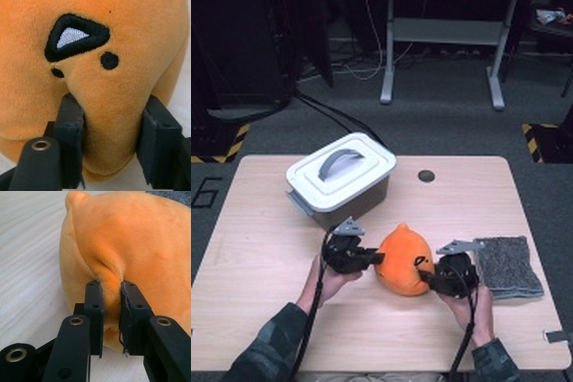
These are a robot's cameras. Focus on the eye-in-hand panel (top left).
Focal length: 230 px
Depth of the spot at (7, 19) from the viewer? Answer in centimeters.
8.6 centimeters.
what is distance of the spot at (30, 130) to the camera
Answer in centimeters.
9.0 centimeters.
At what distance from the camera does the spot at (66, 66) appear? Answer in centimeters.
7.8 centimeters.
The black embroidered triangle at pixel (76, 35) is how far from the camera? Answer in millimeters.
75 millimeters.
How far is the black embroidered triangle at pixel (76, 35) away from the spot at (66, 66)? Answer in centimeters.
1.1 centimeters.
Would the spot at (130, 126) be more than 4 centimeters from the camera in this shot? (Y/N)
Y.
